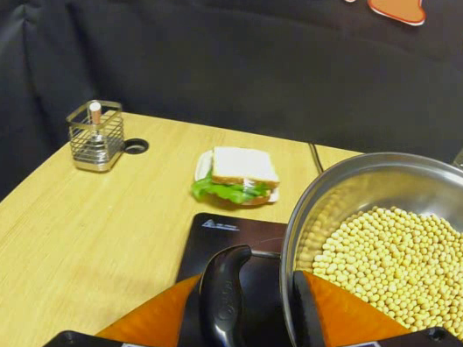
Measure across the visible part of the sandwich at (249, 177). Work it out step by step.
Real size ≈ 11.5 cm
Opposite edges: (207, 173), (278, 180)
Size in the image = √((278 - 207)² + (180 - 173)²) = 71 px
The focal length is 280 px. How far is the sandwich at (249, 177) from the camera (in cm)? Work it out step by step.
Distance = focal length × real size / size in the image = 280 × 11.5 / 71 = 45.4 cm
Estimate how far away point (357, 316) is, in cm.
8.8
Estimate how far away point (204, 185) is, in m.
0.432
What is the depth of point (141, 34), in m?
0.600
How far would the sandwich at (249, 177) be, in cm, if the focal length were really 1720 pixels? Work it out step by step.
Distance = focal length × real size / size in the image = 1720 × 11.5 / 71 = 278.6 cm
